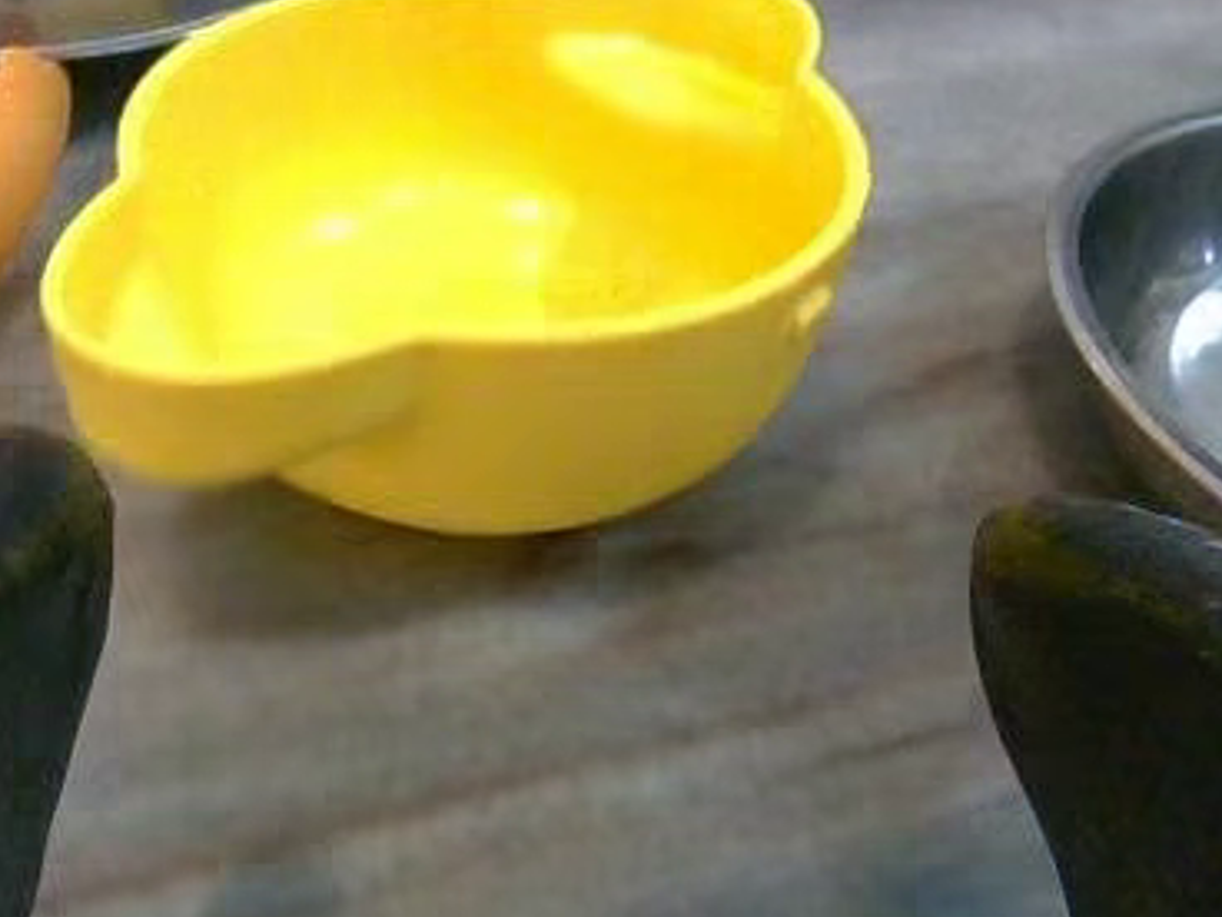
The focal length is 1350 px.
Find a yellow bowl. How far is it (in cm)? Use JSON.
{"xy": [473, 240], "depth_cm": 23.8}
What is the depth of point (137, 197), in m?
0.182
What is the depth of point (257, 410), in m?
0.149
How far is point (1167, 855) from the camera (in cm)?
7.8
